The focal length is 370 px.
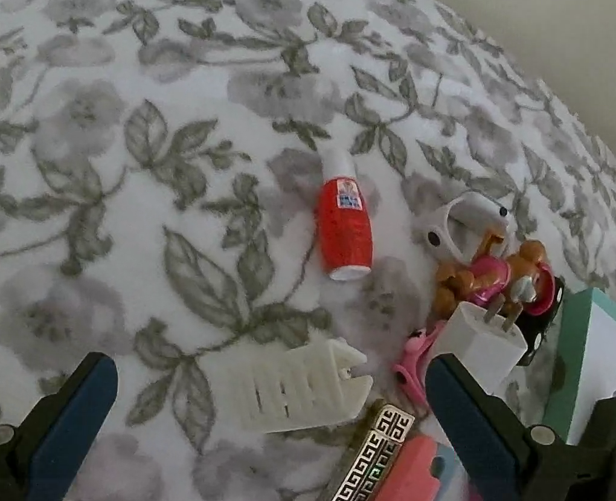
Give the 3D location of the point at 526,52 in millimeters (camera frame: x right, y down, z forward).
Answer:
(287, -249, 365)

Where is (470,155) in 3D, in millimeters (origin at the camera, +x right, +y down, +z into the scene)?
(124, -70, 255)

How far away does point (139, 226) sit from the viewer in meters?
0.175

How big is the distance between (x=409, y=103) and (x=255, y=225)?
14.7cm

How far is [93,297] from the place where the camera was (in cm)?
15.6

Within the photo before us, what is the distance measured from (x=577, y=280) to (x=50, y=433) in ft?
1.130

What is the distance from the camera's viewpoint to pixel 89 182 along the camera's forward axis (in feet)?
0.571

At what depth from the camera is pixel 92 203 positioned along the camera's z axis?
0.171 meters

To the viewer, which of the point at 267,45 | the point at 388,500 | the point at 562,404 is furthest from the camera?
the point at 267,45

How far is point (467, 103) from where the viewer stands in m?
0.279

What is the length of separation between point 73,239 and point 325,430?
6.26 inches

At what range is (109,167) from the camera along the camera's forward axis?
180 mm

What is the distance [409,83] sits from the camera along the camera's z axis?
26.7 cm

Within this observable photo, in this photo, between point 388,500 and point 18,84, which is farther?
point 18,84

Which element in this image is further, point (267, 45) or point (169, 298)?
point (267, 45)

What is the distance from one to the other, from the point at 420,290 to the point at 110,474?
190mm

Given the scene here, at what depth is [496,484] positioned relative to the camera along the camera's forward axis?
6.6cm

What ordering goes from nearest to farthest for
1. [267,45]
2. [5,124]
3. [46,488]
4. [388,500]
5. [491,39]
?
[46,488] < [388,500] < [5,124] < [267,45] < [491,39]

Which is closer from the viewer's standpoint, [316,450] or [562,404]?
[316,450]

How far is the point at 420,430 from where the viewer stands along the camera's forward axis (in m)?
0.179

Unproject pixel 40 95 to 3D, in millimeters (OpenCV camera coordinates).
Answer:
(-173, -104, 182)

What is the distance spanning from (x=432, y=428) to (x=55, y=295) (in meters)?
0.210

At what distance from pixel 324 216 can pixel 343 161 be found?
0.122 ft
